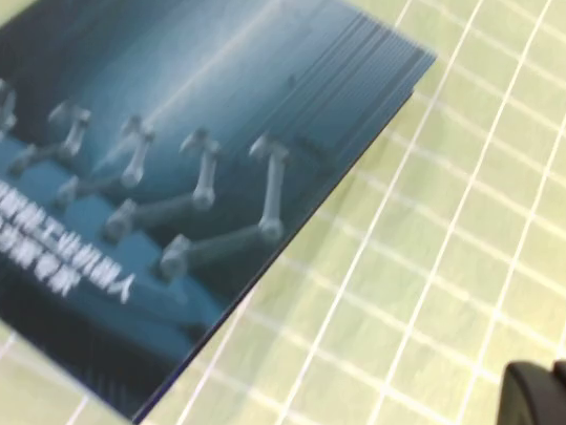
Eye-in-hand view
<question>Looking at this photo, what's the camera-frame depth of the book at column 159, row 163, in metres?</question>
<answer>0.367 meters</answer>
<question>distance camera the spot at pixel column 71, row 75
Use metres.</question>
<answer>0.377 meters</answer>
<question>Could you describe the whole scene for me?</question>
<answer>A dark blue booklet or brochure, its cover showing a row of robot arms and white Chinese lettering, lies at an angle on a pale green surface marked with white grid lines. Part of a dark gripper pokes in at the lower right corner. The image is a little blurry, and the rest of the surface in view is empty.</answer>
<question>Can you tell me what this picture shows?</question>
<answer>A dark blue printed booklet or brochure with robot arms and Chinese text on its cover lies on a pale green surface with a white grid.</answer>
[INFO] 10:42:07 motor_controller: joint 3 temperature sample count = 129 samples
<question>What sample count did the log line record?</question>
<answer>The log line recorded 129 samples.</answer>
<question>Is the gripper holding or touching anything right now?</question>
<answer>No, nothing</answer>
